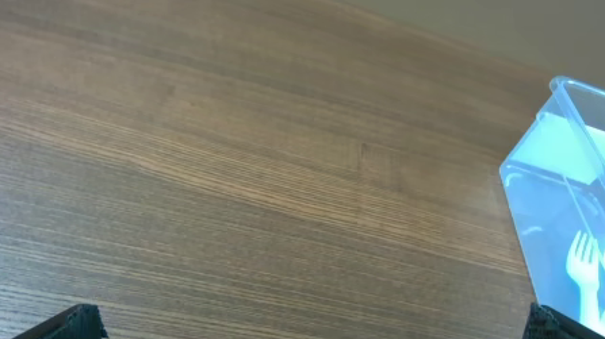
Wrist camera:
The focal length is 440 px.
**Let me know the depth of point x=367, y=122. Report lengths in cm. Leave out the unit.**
41.1

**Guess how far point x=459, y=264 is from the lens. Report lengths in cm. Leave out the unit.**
31.8

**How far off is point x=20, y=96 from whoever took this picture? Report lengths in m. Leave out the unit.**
0.310

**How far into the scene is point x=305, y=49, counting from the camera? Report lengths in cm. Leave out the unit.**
47.2

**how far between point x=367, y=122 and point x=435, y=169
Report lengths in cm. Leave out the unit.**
7.6

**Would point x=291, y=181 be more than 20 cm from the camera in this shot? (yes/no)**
Yes

